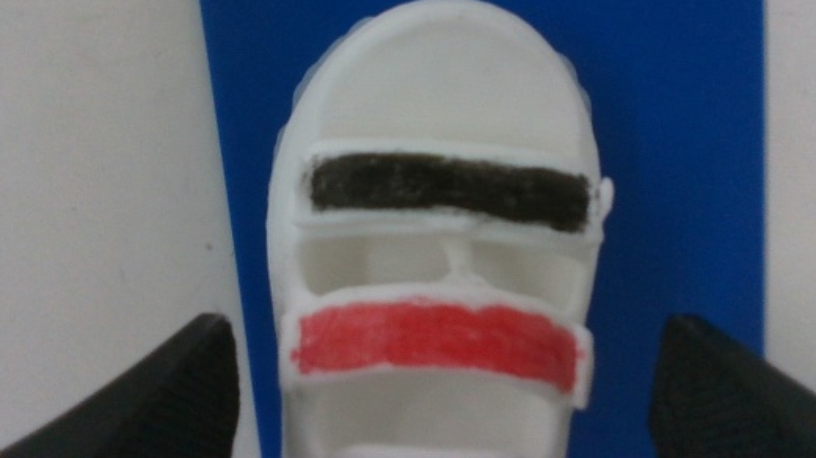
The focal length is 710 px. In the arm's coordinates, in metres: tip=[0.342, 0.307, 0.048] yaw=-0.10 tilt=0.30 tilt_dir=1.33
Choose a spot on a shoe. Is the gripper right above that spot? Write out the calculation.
Shoe: pixel (451, 370)
Going straight down, the gripper lands at: (450, 363)
Offset right in the picture ≈ -0.001 m
Offset up in the picture ≈ 0.004 m
Picture right, in the arm's axes = (cos(yaw), sin(yaw)) = (cos(-0.10), sin(-0.10)) = (0.995, -0.100)
Picture up, in the arm's axes = (-sin(yaw), cos(yaw)) = (0.100, 0.995)
Move = offset right × picture right + offset up × picture up = -0.001 × (0.995, -0.100) + 0.004 × (0.100, 0.995) = (-0.001, 0.004) m
Goal = tip + move = (0.342, 0.307) + (-0.001, 0.004) = (0.341, 0.311) m
Length of the move = √((-0.001)² + 0.004²) = 0.004 m
Lined up (within 0.02 m)? 0.004 < 0.02, so yes
